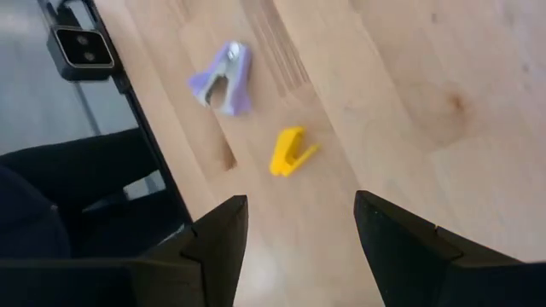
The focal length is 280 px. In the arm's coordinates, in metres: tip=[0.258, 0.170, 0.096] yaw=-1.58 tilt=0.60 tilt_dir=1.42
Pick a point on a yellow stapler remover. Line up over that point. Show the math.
Yellow stapler remover: at (290, 153)
Going straight down, the gripper lands at: (371, 151)
Offset right in the picture ≈ -0.053 m
Offset up in the picture ≈ -0.005 m
Picture right, in the arm's axes = (cos(yaw), sin(yaw)) = (cos(-1.58), sin(-1.58)) = (-0.009, -1.000)
Picture up, in the arm's axes = (-sin(yaw), cos(yaw)) = (1.000, -0.009)
Move = offset right * picture right + offset up * picture up = -0.053 * (-0.009, -1.000) + (-0.005) * (1.000, -0.009) = (-0.005, 0.053) m
New position = tip + move = (0.258, 0.170) + (-0.005, 0.053) = (0.253, 0.223) m
Length of the move = sqrt((-0.005)^2 + 0.053^2) = 0.053 m
Already lined up (within 0.02 m)? 0.053 >= 0.02, so no
